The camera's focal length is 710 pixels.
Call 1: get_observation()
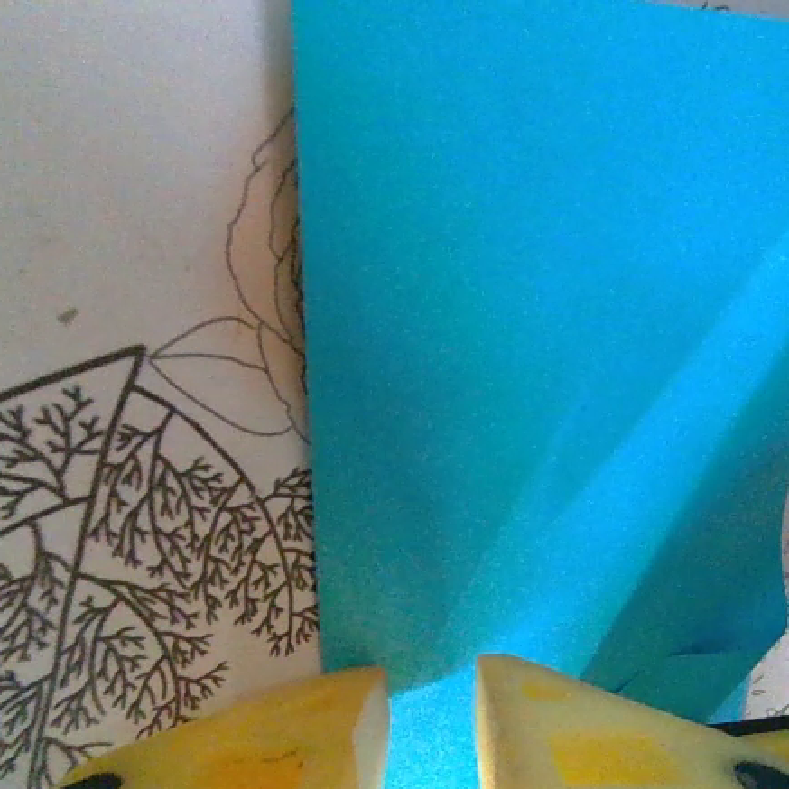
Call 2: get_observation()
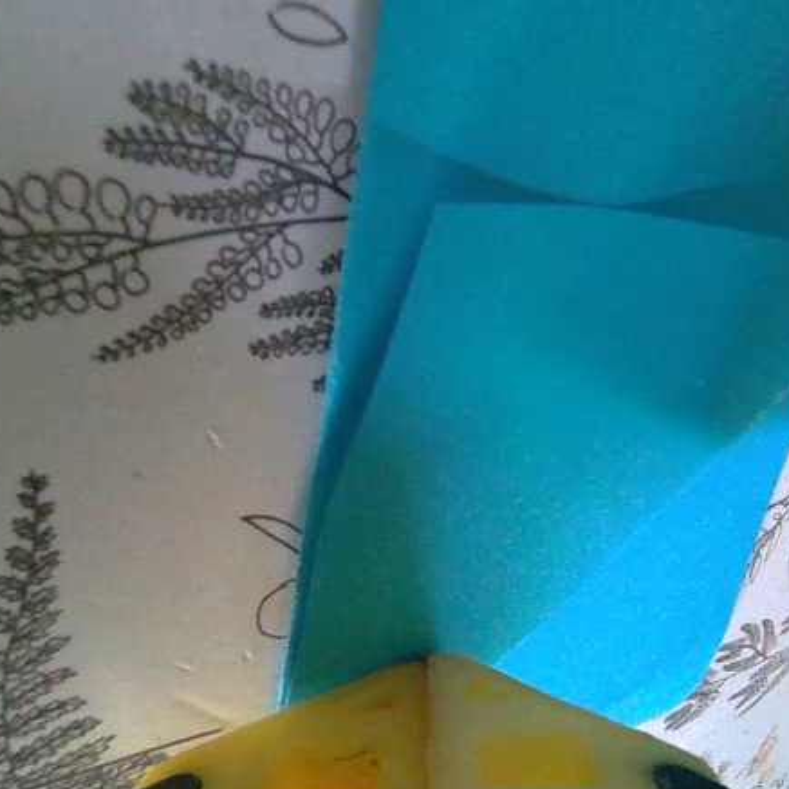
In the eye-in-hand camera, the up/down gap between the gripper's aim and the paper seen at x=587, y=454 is 3.0 cm up.
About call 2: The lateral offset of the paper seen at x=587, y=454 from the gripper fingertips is 2.1 cm to the right.
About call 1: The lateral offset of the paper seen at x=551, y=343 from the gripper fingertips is 1.5 cm to the right.
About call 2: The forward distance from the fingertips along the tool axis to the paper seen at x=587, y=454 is 1.0 cm.
